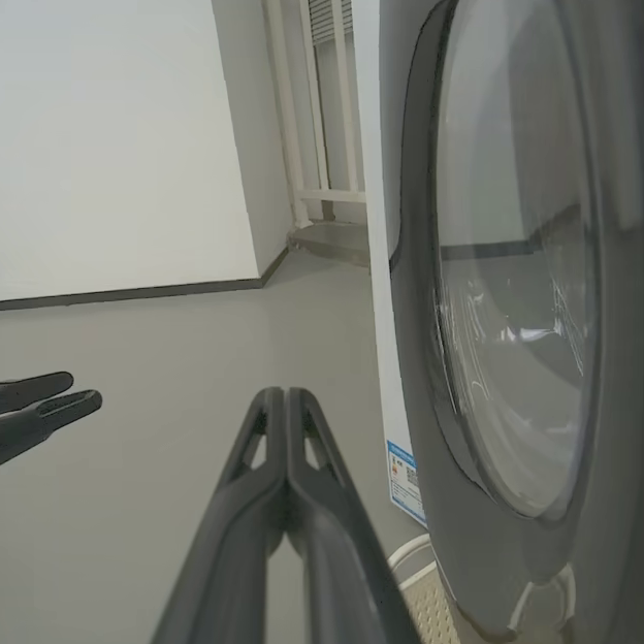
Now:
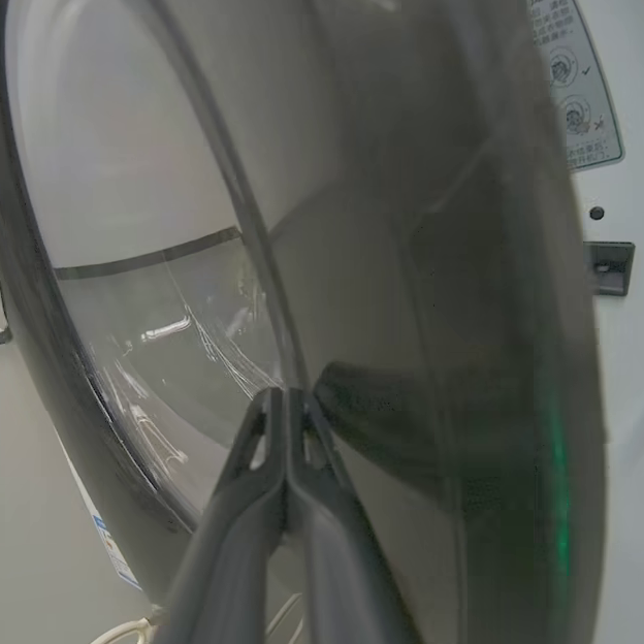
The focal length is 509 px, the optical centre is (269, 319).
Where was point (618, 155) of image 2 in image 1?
out of view
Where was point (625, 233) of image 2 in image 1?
out of view
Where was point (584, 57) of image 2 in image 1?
out of view
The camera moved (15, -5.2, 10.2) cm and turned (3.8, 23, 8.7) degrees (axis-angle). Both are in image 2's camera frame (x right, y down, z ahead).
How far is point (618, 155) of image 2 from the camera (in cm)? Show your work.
Match in image 1: out of view, so can't triangulate
Depth by eye ≈ 15.5 cm
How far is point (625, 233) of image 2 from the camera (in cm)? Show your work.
Match in image 1: out of view, so can't triangulate
Depth by eye ≈ 16.2 cm
